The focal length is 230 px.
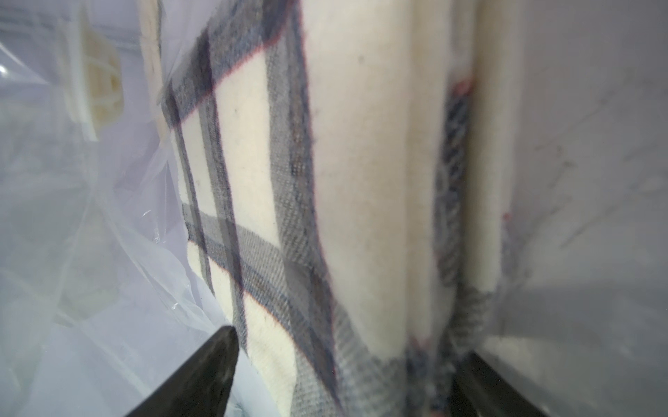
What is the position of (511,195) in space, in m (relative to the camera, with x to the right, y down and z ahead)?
(0.054, -0.003, 0.070)

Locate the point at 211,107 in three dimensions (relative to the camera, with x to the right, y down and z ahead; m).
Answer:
(-0.077, -0.059, 0.152)

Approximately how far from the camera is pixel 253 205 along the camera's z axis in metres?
0.126

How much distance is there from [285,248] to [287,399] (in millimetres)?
98

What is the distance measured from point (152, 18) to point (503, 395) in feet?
1.631

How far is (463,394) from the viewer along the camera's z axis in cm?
7.0

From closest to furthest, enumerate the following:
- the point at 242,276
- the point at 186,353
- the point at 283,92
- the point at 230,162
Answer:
the point at 283,92
the point at 230,162
the point at 242,276
the point at 186,353

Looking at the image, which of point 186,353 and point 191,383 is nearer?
point 191,383

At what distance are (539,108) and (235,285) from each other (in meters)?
0.201

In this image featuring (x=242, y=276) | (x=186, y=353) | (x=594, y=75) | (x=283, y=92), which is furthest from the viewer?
(x=186, y=353)

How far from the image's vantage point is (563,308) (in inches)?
2.64

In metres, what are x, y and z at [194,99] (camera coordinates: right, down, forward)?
(-0.105, -0.076, 0.182)

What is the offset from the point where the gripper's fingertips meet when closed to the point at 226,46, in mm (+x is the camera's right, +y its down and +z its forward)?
(-52, -125, 22)

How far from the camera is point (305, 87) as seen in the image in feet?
0.227

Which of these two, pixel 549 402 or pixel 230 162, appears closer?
pixel 549 402

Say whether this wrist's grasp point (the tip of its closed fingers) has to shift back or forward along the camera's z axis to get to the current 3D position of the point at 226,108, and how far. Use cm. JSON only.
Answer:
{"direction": "forward", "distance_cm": 3.6}

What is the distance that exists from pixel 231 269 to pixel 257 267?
0.059 m

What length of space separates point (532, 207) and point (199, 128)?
206 mm

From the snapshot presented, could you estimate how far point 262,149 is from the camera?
10.5 cm

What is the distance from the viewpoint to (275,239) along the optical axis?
4.49 inches

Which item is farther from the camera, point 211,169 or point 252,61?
point 211,169

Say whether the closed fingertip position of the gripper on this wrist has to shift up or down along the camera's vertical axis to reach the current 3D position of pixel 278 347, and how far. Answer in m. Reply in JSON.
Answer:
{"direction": "down", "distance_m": 0.030}

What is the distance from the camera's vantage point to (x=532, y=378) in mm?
76

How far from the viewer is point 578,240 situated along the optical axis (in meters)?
0.062

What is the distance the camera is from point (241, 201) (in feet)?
0.456

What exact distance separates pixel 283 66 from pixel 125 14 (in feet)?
2.001

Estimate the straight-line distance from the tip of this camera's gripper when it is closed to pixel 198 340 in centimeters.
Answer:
51.2
